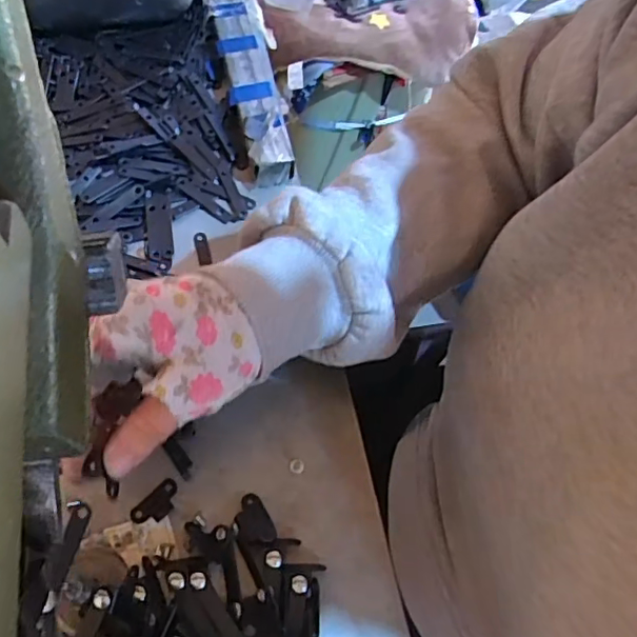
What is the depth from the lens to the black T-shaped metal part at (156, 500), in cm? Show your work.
Edge pixels: (132, 522), (176, 482)
Real size across the view: about 3.3 cm
Size in the image = sqrt((176 - 132)^2 + (522 - 482)^2) = 59 px
Focal length: about 590 px
Distance = focal length * real size / size in the image = 590 * 3.3 / 59 = 33.0 cm
